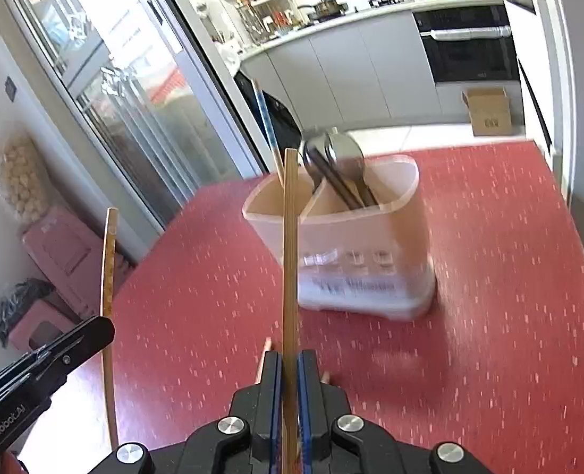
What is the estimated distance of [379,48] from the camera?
5.359 feet

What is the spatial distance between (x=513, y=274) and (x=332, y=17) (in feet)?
6.823

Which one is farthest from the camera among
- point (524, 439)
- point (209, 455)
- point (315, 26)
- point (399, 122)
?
point (399, 122)

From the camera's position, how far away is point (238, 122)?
0.687 meters

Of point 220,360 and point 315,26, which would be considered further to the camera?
point 315,26

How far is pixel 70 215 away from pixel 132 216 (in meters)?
0.408

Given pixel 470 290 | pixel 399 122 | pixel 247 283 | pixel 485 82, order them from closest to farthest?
pixel 470 290
pixel 247 283
pixel 485 82
pixel 399 122

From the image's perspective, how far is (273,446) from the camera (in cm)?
6.7

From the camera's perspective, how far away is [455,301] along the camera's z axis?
0.285m

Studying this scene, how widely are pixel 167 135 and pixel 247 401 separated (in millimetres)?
932

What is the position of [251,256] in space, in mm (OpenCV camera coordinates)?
(-60, 28, 483)

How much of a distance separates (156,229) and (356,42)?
1.525m

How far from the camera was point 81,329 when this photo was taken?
15.7 centimetres

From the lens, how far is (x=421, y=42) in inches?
58.26

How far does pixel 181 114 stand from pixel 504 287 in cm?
87.3

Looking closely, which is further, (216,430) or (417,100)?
(417,100)

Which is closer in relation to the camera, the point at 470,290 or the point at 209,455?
the point at 209,455

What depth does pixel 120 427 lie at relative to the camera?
1.044 ft

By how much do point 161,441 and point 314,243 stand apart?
0.268m

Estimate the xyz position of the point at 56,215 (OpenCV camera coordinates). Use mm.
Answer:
(-1090, -139, 1238)

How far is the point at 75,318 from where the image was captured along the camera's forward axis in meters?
1.327

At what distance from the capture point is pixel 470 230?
347 millimetres

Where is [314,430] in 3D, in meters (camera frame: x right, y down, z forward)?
(0.006, 0.047, 0.070)
